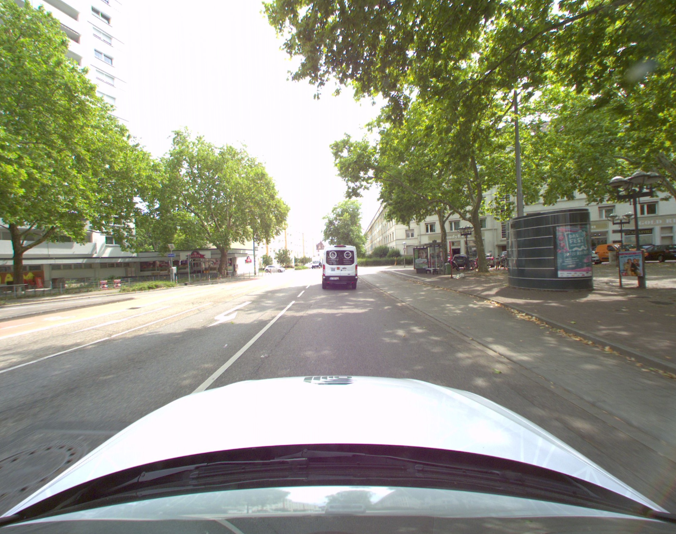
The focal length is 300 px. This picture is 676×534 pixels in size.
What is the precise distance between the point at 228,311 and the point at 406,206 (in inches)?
816

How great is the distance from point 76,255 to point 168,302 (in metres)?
32.1

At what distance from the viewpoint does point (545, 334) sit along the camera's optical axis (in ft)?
20.1

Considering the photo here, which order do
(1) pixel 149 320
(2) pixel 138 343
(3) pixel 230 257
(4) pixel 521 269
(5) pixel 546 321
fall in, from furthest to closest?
(3) pixel 230 257 > (4) pixel 521 269 > (1) pixel 149 320 > (5) pixel 546 321 > (2) pixel 138 343

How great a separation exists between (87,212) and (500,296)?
27408mm

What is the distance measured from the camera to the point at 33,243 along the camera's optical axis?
87.5 ft

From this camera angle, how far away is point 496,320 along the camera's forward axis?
24.7 ft

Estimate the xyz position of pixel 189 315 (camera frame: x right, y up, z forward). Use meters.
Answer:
(-4.78, -1.52, 9.28)

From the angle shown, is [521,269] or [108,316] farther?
[521,269]

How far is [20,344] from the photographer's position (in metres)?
6.54

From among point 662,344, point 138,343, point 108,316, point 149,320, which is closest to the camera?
point 662,344

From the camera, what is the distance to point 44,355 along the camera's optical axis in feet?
17.3

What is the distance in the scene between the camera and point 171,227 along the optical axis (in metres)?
30.8

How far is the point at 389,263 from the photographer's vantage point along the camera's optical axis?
2025 inches

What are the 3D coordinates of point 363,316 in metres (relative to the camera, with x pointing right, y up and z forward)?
(0.72, -1.38, 8.49)

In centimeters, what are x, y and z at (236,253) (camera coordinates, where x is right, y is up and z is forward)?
(-1520, 203, 4337)

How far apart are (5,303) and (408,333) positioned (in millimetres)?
22926

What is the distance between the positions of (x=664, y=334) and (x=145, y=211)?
43648 millimetres

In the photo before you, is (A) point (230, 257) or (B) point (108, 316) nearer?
(B) point (108, 316)

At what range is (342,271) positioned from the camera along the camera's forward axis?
1608 cm

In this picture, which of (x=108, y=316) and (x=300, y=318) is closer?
(x=300, y=318)

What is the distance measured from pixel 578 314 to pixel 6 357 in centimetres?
1202

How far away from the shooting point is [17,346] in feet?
20.5
